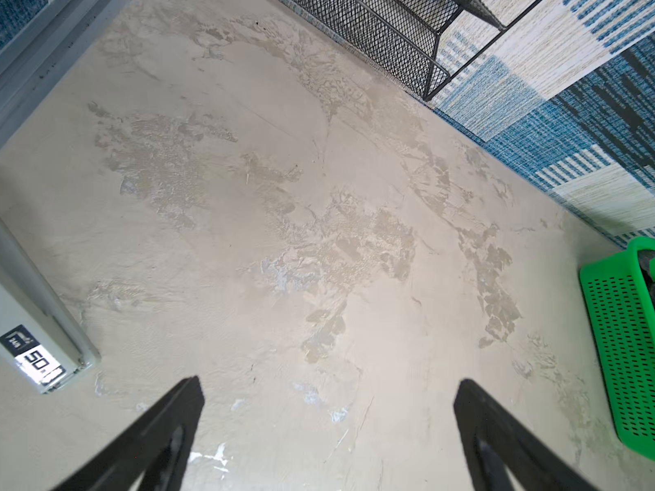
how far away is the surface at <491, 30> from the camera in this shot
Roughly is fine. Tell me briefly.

38 cm.

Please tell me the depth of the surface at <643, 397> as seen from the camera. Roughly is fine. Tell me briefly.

Estimated at 46 cm.

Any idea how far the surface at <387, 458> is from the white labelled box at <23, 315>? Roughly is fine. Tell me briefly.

Approximately 34 cm.

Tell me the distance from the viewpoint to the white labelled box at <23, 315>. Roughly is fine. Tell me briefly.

18 cm, roughly.

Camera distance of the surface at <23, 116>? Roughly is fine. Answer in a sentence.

It's 24 cm away.

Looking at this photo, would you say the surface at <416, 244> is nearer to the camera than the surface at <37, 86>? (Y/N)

N

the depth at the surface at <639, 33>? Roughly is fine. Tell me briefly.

35 cm.

